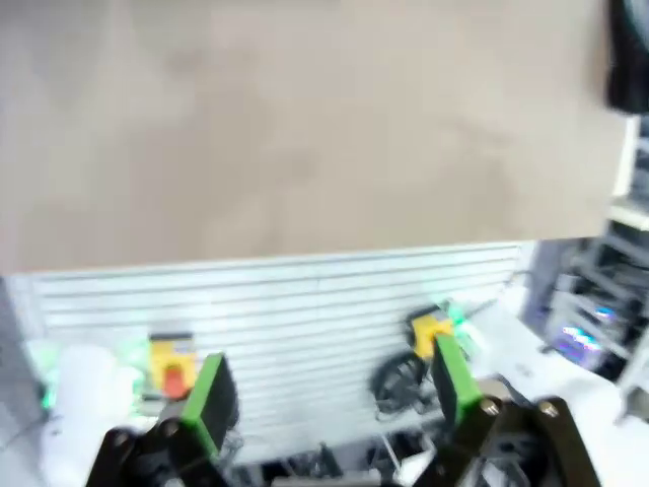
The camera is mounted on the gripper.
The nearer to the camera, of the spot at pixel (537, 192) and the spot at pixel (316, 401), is the spot at pixel (537, 192).
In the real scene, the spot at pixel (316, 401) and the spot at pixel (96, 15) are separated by 77.0 centimetres, point to point.
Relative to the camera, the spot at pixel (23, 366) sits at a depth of 45.6 centimetres.
